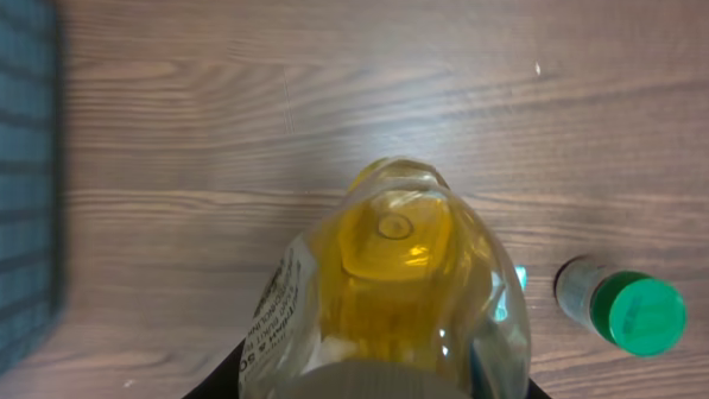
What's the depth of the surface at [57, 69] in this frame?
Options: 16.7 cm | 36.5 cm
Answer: 36.5 cm
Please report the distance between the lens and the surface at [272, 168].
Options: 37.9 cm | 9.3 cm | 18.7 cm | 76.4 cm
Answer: 37.9 cm
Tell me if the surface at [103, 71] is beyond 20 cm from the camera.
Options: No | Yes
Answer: Yes
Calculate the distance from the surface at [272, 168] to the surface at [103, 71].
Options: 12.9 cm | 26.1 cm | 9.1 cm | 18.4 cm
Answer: 18.4 cm
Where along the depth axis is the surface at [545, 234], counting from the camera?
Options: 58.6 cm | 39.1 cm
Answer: 39.1 cm
